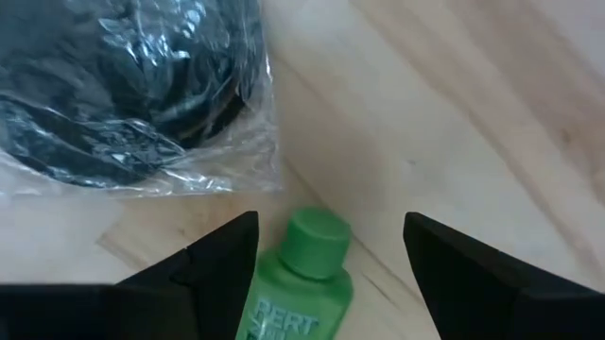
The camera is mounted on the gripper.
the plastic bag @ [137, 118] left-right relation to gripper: left
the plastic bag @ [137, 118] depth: 0.098 m
